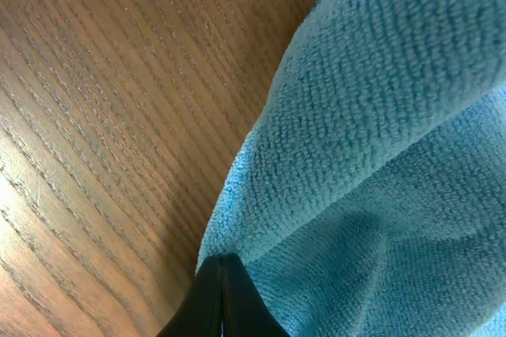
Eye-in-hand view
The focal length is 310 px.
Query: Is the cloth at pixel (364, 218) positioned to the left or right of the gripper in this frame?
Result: From what I can see, right.
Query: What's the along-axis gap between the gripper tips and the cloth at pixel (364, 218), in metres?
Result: Around 0.024 m forward.
